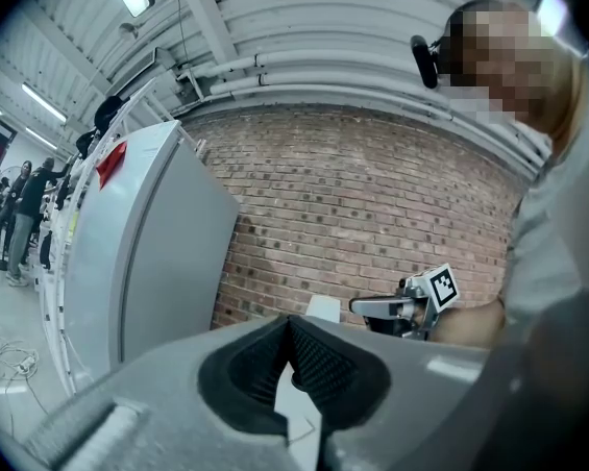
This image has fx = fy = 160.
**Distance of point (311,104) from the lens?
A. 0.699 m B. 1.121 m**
B

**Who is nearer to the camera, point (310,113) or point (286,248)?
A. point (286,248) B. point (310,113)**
A

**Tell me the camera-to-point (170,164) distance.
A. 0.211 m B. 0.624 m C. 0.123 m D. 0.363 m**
D

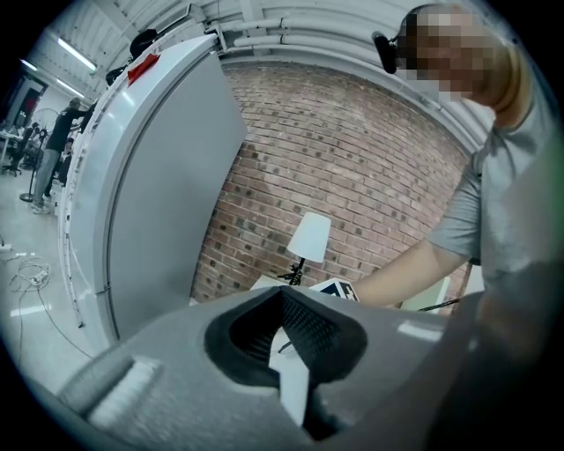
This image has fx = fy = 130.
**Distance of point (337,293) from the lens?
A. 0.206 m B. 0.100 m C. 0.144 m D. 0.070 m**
A

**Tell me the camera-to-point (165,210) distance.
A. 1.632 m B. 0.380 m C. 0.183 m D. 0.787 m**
B

